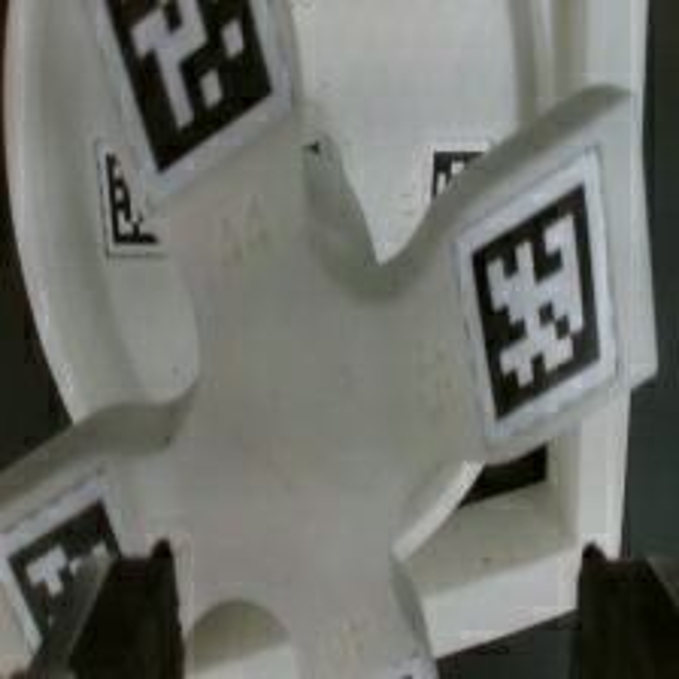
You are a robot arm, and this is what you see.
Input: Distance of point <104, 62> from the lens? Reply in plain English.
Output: The camera is 71mm from point <104, 62>.
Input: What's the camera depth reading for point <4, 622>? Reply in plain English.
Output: The depth is 91mm.
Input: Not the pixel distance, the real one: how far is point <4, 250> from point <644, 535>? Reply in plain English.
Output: It comes to 300mm.
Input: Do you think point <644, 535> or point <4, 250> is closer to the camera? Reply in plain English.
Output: Point <4, 250> is nearer the lens.
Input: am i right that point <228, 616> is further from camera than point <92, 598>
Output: yes
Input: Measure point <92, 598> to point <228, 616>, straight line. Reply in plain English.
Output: Around 158mm.
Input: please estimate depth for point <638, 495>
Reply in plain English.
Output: Approximately 239mm.
